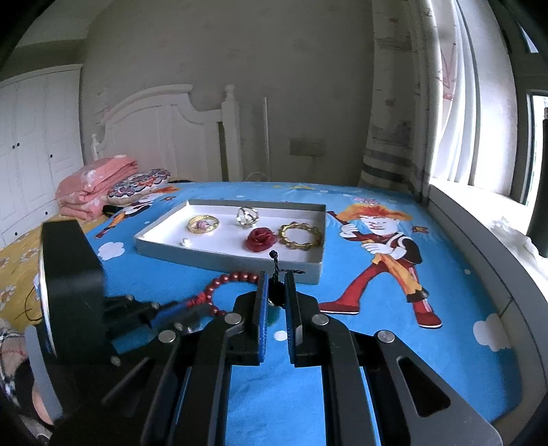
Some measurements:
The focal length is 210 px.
farther of the spot at (169, 145) and the spot at (136, 211) = the spot at (169, 145)
d(the spot at (352, 95), the spot at (146, 104)) = 125 centimeters
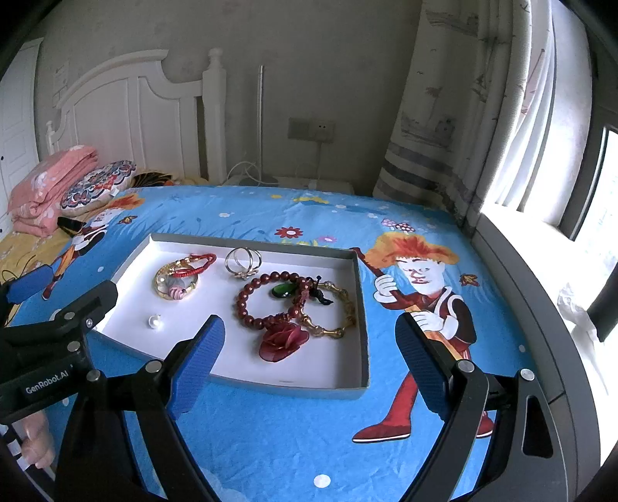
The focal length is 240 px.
farther of the spot at (381, 234) and the spot at (263, 144) = the spot at (263, 144)
d(the spot at (219, 407), the spot at (263, 144)) = 93 centimeters
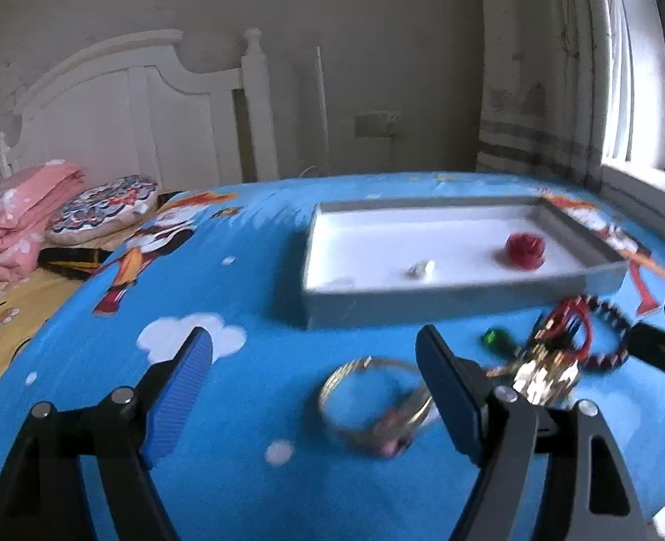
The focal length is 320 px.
farther of the spot at (70, 377) and the spot at (159, 174) = the spot at (159, 174)
d(the spot at (339, 481), the spot at (430, 361)) = 7 centimeters
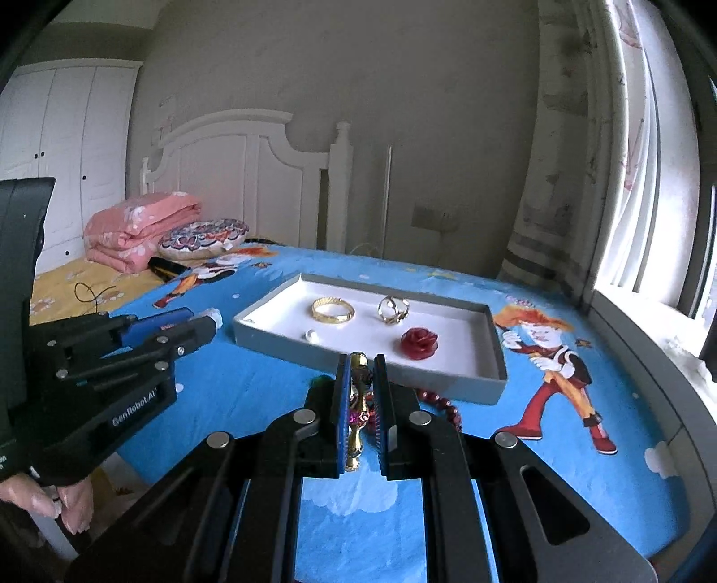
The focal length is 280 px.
farther of the spot at (444, 454) and the spot at (494, 162) = the spot at (494, 162)
d(the spot at (494, 162), the spot at (475, 289)) = 67 centimeters
